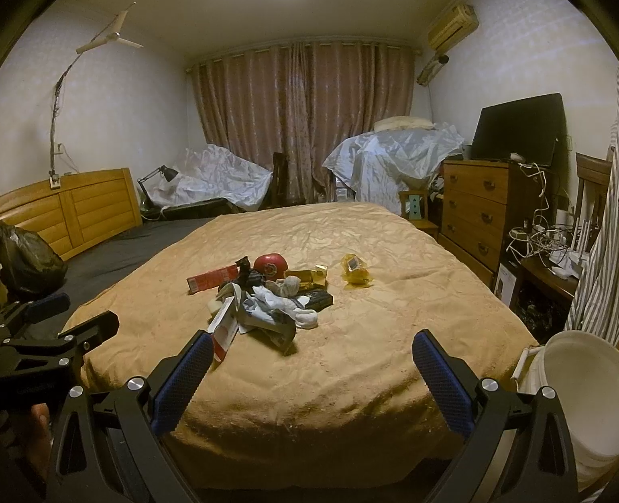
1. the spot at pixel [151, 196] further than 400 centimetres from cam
No
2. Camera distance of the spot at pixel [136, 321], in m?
~0.434 metres
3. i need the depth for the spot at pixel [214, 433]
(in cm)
~24.7 centimetres
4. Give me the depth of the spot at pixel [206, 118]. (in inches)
~97.6 inches
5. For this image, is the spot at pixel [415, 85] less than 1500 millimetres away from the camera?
No
